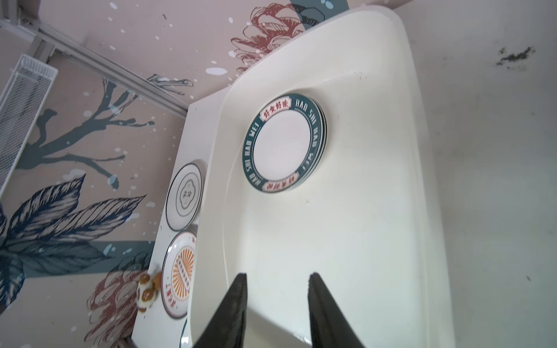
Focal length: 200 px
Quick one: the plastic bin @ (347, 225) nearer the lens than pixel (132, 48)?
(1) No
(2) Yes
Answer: (2)
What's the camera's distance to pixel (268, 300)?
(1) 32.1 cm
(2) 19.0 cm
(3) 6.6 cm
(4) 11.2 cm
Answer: (1)
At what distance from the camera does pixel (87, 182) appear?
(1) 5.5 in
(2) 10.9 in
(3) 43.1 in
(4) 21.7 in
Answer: (4)
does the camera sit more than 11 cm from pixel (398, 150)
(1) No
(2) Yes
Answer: (2)
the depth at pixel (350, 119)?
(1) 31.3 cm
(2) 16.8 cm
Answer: (1)
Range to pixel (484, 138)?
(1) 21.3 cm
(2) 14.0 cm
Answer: (1)
